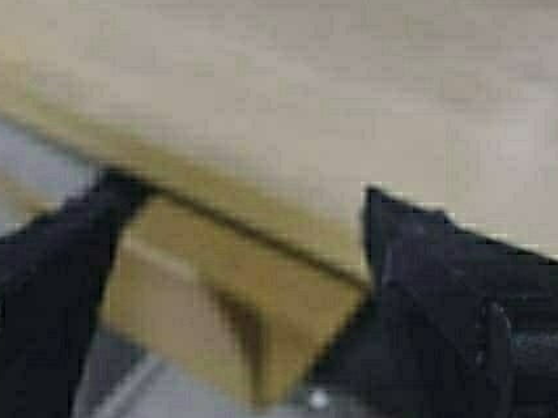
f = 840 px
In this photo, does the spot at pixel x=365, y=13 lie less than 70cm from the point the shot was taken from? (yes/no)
No
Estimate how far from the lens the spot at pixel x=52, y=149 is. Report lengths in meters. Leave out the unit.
1.464
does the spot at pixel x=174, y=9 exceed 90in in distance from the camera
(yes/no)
No
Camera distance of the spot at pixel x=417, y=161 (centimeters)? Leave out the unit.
85.9
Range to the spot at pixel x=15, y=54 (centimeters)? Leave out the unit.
108.5
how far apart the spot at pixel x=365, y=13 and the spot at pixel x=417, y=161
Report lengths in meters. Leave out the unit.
0.274
